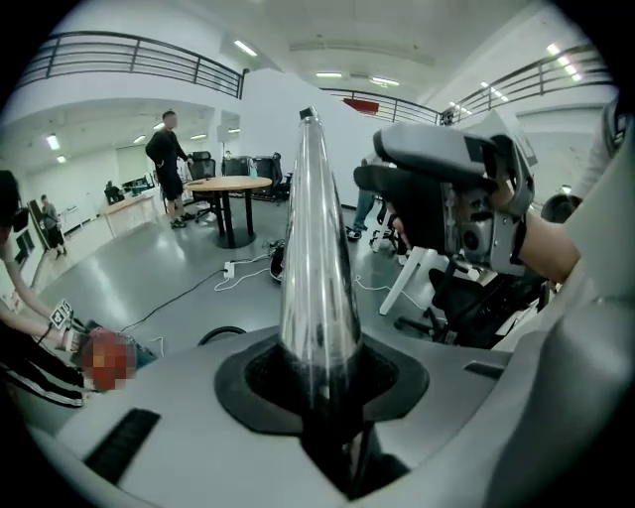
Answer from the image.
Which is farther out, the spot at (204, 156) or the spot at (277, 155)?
spot at (277, 155)
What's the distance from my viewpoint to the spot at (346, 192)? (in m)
3.78
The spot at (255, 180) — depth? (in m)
1.65
